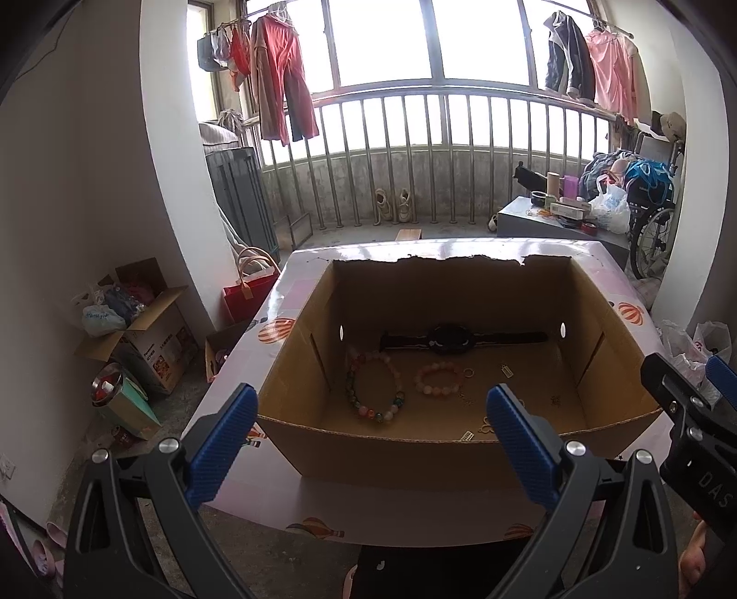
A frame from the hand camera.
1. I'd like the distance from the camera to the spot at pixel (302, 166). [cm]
The depth is 194.5 centimeters.
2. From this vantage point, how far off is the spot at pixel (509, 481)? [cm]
It's about 17.9 centimeters away.
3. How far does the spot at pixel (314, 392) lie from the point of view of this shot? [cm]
Roughly 26.8 centimeters.
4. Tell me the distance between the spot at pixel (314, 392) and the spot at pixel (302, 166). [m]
Around 2.103 meters.
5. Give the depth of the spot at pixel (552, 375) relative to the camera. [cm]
The camera is 28.3 centimeters from the spot at pixel (552, 375).
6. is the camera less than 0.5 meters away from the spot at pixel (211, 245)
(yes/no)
no
